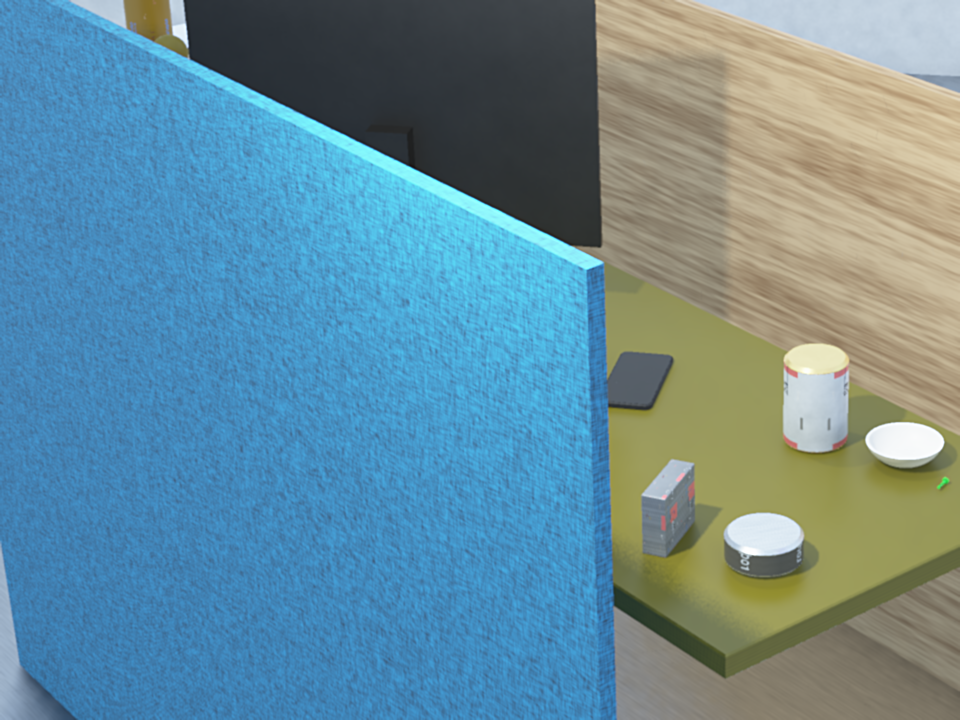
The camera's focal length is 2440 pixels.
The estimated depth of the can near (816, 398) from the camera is 2.80 meters.
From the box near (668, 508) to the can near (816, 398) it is 0.28 meters.
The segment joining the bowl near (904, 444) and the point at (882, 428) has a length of 0.03 meters.
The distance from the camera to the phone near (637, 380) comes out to 3.01 meters.
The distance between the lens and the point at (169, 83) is 2.73 meters.
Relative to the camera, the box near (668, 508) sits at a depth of 2.63 meters.
